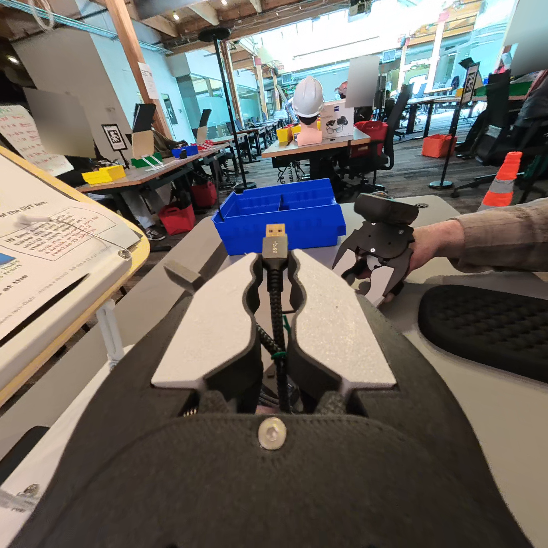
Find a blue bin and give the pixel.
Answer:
(278, 219)

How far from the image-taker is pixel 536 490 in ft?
0.600

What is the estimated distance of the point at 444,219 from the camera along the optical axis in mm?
558

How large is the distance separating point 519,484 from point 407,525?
26.5cm

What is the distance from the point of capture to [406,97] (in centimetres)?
201.4

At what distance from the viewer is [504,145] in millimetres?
1981

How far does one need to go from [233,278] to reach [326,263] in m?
0.402

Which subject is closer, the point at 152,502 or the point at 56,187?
the point at 152,502

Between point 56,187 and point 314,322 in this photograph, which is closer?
point 314,322

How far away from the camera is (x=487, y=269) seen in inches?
15.15

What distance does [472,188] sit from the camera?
2559mm

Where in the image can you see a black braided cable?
[276,300]

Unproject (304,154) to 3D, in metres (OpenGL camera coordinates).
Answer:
(0.221, 0.871, -1.673)

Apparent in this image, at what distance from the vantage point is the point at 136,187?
81.14 inches

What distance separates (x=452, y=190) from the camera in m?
2.607

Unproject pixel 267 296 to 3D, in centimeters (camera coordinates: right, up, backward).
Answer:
(-1.1, -4.1, -42.8)

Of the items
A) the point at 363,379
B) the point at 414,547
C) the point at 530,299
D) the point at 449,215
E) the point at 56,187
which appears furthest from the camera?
the point at 449,215

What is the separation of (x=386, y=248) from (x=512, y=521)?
31.1 centimetres

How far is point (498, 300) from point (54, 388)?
64.1 centimetres
